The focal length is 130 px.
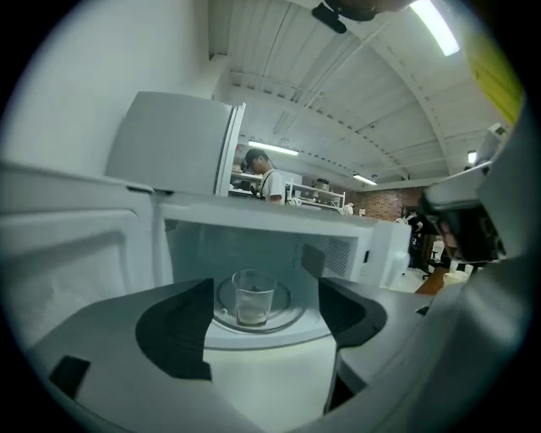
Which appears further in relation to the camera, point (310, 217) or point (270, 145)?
point (270, 145)

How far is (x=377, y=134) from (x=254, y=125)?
2685 millimetres

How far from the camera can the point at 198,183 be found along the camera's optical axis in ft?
1.493

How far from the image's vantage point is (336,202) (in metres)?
4.081

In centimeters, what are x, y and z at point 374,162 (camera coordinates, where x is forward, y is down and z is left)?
(297.1, -157.2, -306.9)

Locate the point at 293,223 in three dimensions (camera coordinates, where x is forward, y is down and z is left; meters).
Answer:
(0.152, 0.009, -0.028)

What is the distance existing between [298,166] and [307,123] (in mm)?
1706

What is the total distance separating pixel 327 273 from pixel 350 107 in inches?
102.91

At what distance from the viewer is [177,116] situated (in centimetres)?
38.1

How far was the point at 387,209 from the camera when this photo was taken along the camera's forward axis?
141.55 inches

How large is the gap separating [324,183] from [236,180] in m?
2.574

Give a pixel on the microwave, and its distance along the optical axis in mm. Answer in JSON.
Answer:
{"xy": [383, 247], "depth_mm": 174}

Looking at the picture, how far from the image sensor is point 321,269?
0.268m

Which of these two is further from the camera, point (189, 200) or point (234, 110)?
point (234, 110)

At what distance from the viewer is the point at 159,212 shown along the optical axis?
11.5cm

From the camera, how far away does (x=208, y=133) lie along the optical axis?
449 mm

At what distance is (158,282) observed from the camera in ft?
0.382

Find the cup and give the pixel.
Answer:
(253, 298)

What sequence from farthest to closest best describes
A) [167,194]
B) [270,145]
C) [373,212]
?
[373,212], [270,145], [167,194]
